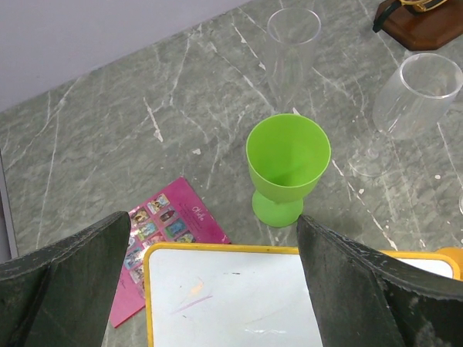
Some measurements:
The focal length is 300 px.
Input: Is the green cup or the whiteboard @ x=228, y=308 located closer to the gripper's fingertips?
a) the green cup b) the whiteboard
Output: b
Input: Is the gripper located left or right of the pink booklet in the camera view?
a) left b) right
Output: b
Input: Camera-relative depth: does the pink booklet move closer or farther to get to the whiteboard @ x=228, y=308?
a) farther b) closer
Output: b
Input: which way does the whiteboard @ x=228, y=308 move in the image to get to the pink booklet, up or down?
a) up b) down
Output: a
